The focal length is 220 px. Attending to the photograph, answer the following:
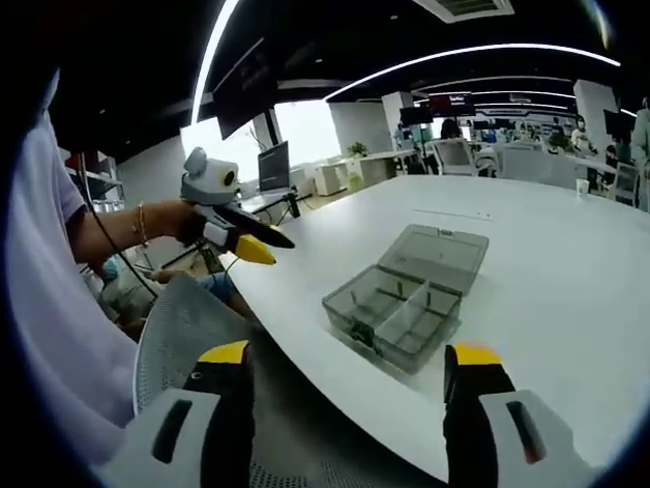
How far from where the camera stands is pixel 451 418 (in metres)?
0.05

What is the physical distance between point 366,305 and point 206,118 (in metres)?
5.17

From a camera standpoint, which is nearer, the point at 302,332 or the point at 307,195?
the point at 302,332

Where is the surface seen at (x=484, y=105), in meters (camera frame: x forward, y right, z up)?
(3.963, 4.403, 4.026)

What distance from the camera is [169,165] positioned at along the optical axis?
11.584 ft

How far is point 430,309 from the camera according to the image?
0.939ft

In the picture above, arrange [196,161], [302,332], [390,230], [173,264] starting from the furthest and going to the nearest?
[173,264]
[390,230]
[302,332]
[196,161]

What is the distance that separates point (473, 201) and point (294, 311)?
0.69 metres

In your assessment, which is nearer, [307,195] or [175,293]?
[175,293]

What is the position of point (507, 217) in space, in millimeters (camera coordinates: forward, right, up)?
(464, 525, 84)

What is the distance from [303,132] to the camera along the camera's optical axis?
493.2cm

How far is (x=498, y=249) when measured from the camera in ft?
1.17

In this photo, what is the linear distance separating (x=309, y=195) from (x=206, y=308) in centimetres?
520.7

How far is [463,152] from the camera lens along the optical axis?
166.7 centimetres

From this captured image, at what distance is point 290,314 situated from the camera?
37.2 centimetres

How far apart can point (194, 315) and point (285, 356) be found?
14.7 cm

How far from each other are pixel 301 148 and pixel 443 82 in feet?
14.27

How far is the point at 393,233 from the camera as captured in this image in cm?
56.3

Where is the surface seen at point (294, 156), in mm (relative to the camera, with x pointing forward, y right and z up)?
(4952, -760, 2100)

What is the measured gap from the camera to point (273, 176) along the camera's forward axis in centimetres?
106.4

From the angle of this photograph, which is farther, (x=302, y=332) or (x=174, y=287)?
(x=302, y=332)

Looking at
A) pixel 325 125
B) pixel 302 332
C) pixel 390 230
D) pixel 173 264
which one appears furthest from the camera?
pixel 325 125

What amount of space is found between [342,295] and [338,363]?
10.7 centimetres
